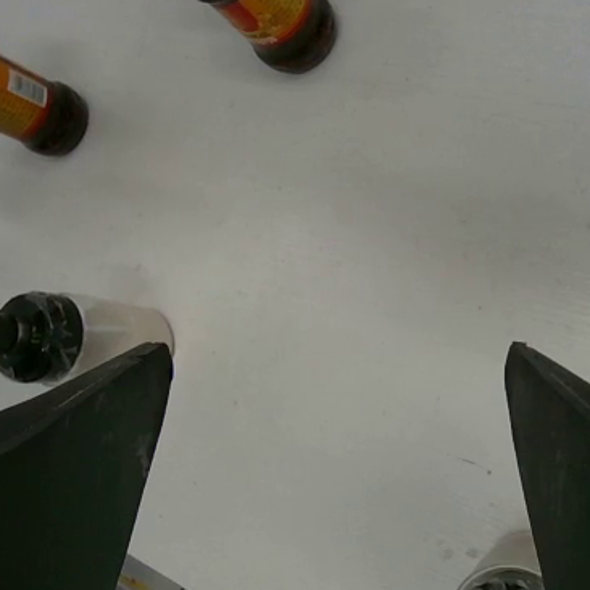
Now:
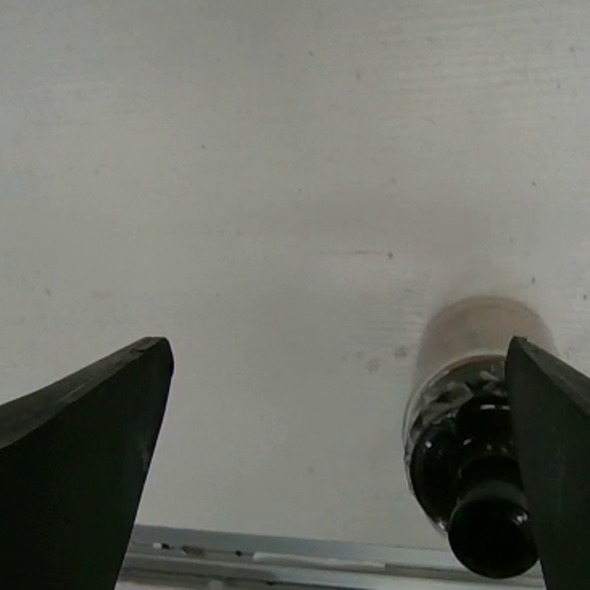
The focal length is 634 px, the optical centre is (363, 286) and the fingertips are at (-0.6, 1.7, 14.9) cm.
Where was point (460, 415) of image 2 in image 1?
out of view
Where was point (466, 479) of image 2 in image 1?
out of view
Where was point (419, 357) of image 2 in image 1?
[483, 559]
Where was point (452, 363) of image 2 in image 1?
[502, 567]
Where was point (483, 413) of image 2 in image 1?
out of view
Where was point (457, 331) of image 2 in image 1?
[518, 549]
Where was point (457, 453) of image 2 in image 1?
out of view
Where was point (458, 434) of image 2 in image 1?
out of view
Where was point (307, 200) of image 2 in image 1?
[442, 408]
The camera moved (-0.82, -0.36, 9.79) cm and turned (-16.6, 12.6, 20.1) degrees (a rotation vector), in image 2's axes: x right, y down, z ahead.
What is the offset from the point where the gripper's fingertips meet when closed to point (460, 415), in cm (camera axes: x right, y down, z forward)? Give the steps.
Match in image 1: out of view, so can't triangulate
Estimated depth ≈ 19.2 cm
Right of the camera = (x - centre x) * depth / focal length = (460 - 363) * 19.2 / 634 = 2.9 cm
Down from the camera = (y - centre y) * depth / focal length = (415 - 286) * 19.2 / 634 = 3.9 cm
Offset = (right, down, depth) - fingertips = (2.9, 3.9, 19.2) - (-0.6, 1.7, 14.9) = (3.5, 2.2, 4.3) cm
Would closing now pinch that exact spot? no
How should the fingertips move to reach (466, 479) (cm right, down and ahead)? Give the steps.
Match in image 1: out of view, so can't triangulate
Estimated depth ≈ 18.2 cm
Right of the camera = (x - centre x) * depth / focal length = (466 - 363) * 18.2 / 634 = 3.0 cm
Down from the camera = (y - centre y) * depth / focal length = (479 - 286) * 18.2 / 634 = 5.5 cm
Offset = (right, down, depth) - fingertips = (3.0, 5.5, 18.2) - (-0.6, 1.7, 14.9) = (3.6, 3.8, 3.3) cm
Would closing now pinch that exact spot? no
